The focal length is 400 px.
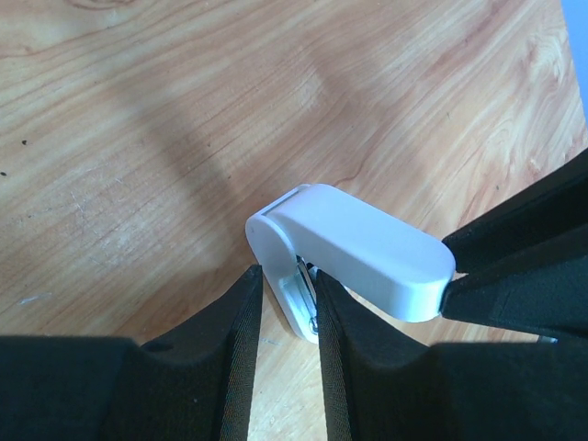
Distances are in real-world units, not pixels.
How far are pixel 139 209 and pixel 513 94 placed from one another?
0.31 m

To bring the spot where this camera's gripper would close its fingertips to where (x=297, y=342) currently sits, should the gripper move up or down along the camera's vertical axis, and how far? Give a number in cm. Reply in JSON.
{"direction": "down", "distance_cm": 3.2}

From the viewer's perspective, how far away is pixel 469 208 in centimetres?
26.9

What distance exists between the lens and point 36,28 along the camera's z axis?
0.11m

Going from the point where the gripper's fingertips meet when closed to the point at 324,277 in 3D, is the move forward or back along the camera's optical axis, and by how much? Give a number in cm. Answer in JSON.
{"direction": "back", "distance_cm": 1.9}

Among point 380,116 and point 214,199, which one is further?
point 380,116

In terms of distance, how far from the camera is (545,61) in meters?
0.36

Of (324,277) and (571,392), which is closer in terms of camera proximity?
(571,392)

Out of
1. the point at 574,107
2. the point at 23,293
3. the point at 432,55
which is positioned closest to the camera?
the point at 23,293

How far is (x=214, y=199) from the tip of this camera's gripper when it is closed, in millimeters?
38

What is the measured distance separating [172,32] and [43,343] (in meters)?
0.13

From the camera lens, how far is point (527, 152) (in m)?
0.34

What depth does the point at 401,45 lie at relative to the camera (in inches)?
8.64

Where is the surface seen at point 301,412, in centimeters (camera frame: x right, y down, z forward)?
(0.3, 8.4, 17.2)

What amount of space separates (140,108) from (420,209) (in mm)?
163

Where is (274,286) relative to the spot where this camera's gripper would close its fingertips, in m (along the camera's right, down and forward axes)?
(-0.005, 0.006, 0.005)

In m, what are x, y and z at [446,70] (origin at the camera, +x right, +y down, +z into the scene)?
(0.096, -0.094, 0.250)

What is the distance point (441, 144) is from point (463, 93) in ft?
0.15

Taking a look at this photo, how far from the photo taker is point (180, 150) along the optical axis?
0.14 metres

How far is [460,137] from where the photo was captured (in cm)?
26.1

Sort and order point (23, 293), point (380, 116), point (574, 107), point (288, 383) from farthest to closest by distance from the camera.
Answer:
point (574, 107), point (380, 116), point (288, 383), point (23, 293)

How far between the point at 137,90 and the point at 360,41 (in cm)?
11.9

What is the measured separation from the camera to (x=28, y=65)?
108mm

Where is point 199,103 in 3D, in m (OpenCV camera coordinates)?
(-0.034, -0.042, 0.141)

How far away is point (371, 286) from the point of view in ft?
0.38

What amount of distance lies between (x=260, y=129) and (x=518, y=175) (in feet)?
0.83

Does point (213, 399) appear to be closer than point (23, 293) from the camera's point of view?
Yes
